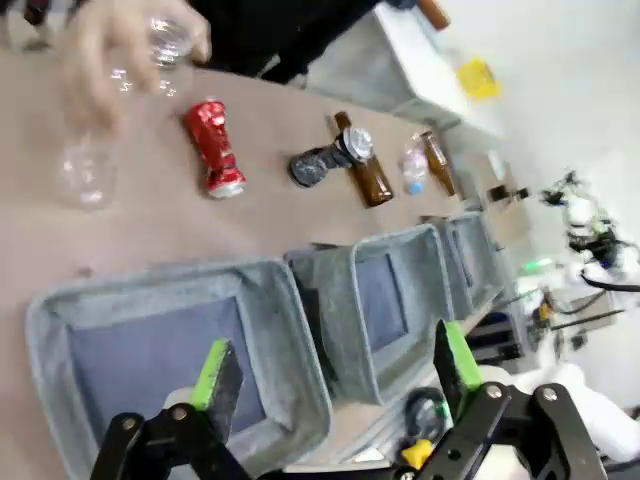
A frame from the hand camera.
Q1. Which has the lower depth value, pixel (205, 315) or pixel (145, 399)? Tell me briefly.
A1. Between pixel (205, 315) and pixel (145, 399), the one closer to the camera is pixel (145, 399).

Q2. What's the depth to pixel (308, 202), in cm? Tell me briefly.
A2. The distance between the lens and pixel (308, 202) is 57.5 cm.

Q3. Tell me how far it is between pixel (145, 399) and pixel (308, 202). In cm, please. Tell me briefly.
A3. The vector from pixel (145, 399) to pixel (308, 202) has a length of 37.7 cm.

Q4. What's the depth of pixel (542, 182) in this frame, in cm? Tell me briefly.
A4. Measured from the camera, pixel (542, 182) is 248.9 cm away.

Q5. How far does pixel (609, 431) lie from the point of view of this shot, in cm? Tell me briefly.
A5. Pixel (609, 431) lies at roughly 53.4 cm from the camera.

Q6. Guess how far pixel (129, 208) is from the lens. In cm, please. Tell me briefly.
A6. The camera is separated from pixel (129, 208) by 36.5 cm.

